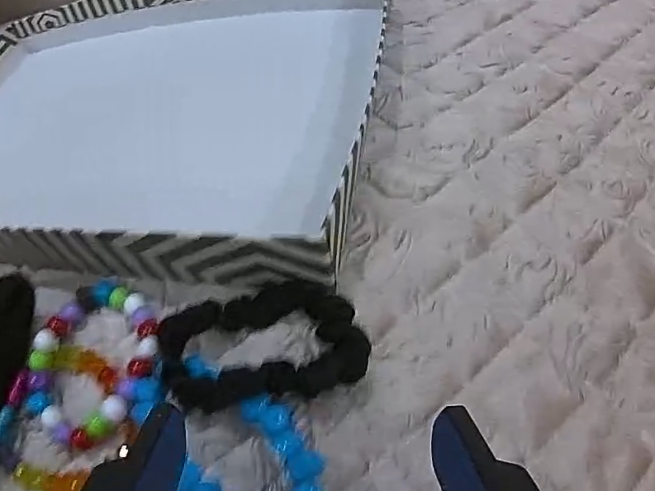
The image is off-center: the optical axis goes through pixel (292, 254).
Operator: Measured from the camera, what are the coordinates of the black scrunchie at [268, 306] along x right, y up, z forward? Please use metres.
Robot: (-0.011, -0.007, 0.187)
